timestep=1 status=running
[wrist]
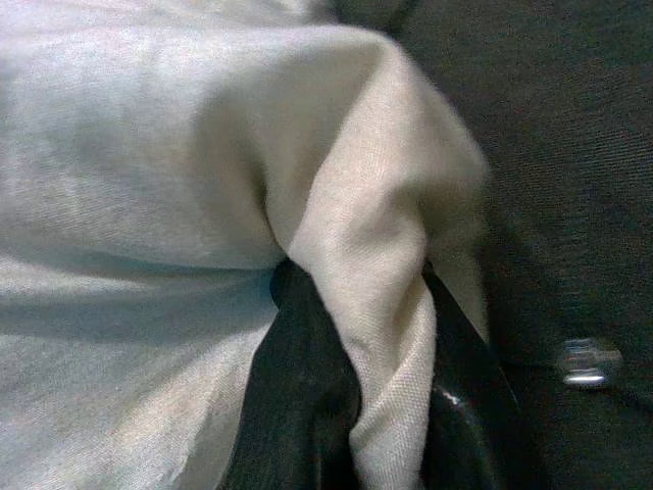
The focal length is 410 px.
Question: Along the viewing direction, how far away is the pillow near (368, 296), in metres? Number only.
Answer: 0.060

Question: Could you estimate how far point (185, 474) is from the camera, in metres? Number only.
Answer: 0.079

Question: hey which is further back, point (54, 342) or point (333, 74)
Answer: point (54, 342)

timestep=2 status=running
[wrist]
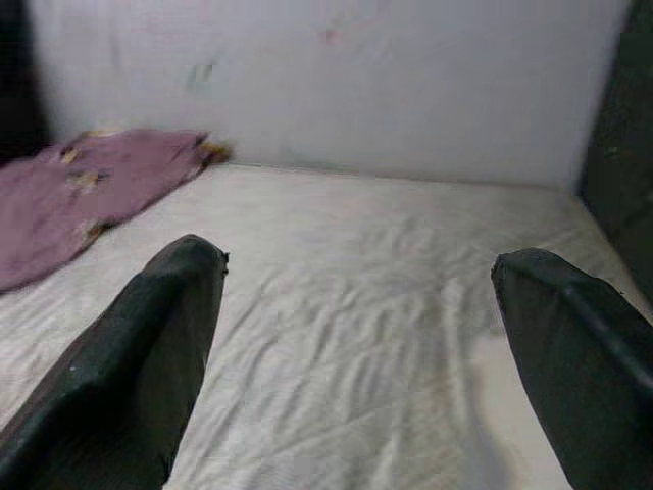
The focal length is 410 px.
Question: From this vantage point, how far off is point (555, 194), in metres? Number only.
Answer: 1.044

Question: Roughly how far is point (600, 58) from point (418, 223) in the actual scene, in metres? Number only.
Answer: 0.548

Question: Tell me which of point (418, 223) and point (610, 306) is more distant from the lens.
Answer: point (418, 223)

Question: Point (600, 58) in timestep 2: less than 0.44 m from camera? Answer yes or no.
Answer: No.

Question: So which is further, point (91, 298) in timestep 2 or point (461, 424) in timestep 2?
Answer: point (91, 298) in timestep 2

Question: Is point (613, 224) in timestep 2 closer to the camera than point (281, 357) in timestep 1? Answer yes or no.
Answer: No.

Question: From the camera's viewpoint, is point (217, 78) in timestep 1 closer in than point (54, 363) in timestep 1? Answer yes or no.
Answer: Yes.

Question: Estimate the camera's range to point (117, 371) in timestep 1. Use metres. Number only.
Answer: 0.084

